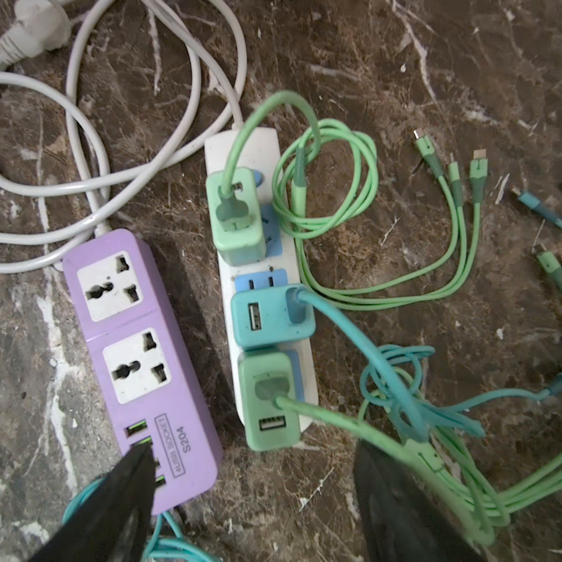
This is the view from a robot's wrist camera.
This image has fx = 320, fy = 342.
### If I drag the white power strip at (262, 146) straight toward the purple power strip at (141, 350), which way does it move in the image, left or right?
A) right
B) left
B)

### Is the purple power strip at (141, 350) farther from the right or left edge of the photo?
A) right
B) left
A)

